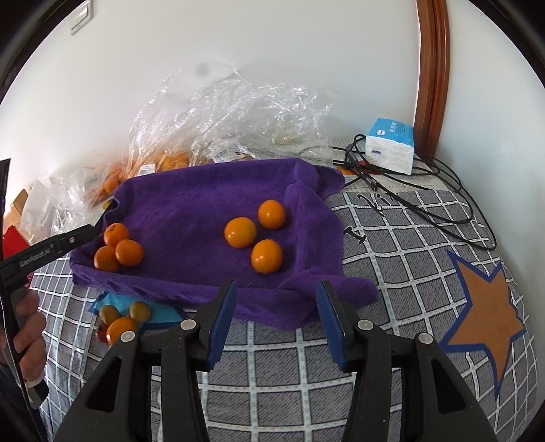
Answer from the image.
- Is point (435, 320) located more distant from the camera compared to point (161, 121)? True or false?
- false
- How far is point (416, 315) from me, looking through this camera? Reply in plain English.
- About 15.2 cm from the camera.
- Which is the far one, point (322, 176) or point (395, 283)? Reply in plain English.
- Point (322, 176), it's more distant.
